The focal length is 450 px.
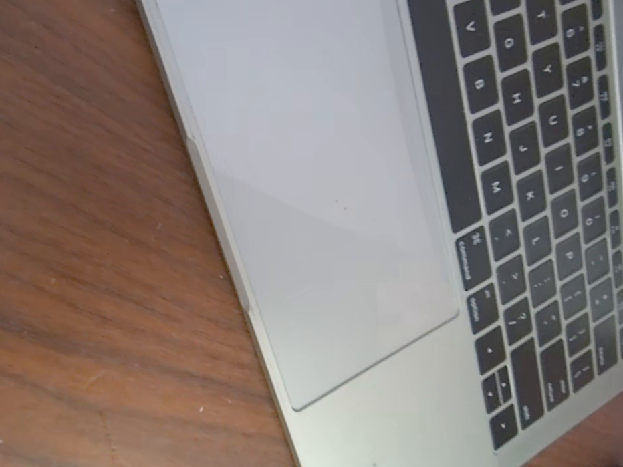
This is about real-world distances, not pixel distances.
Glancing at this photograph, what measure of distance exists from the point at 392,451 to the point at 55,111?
18.2cm

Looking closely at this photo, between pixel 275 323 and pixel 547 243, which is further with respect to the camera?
pixel 547 243

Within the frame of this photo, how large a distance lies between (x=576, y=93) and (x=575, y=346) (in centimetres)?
12.3

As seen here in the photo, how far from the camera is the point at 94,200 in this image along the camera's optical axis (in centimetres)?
14.1

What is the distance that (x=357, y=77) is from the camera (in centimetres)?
19.8

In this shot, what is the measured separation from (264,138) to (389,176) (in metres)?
0.059

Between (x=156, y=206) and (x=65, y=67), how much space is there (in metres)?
0.048

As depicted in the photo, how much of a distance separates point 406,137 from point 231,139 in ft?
0.266

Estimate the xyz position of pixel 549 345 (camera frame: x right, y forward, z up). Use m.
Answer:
(0.125, 0.263, -0.058)

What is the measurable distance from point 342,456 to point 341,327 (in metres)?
0.051

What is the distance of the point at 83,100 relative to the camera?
14.3cm

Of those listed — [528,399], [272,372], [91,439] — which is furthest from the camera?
[528,399]

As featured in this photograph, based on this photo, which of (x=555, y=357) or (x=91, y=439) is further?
(x=555, y=357)

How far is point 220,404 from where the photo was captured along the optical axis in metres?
0.160

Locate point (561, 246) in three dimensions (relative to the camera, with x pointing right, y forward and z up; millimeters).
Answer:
(127, 267, -10)

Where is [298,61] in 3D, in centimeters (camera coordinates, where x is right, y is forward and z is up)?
(-0.7, 18.3, 5.7)

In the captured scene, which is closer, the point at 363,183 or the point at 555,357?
the point at 363,183

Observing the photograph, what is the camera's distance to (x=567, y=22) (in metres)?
0.267

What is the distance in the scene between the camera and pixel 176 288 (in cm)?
15.4

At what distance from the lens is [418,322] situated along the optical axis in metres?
0.210

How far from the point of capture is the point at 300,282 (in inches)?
6.99

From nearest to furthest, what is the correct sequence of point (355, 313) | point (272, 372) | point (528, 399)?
point (272, 372), point (355, 313), point (528, 399)

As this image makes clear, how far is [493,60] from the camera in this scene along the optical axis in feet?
0.787
